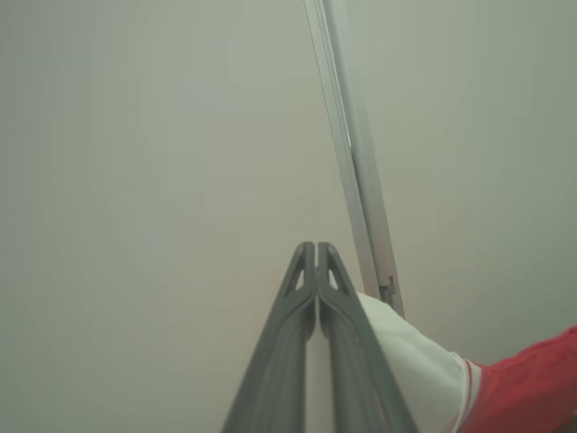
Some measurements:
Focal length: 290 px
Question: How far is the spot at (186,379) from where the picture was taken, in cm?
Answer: Approximately 43.2cm

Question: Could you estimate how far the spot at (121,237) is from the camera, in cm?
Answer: Approximately 43.0cm

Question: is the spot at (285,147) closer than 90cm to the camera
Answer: Yes

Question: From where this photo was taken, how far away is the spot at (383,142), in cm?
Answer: Approximately 52.6cm

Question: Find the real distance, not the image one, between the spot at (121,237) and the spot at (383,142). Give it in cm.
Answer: Approximately 44.5cm

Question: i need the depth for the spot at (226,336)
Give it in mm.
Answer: Approximately 447mm

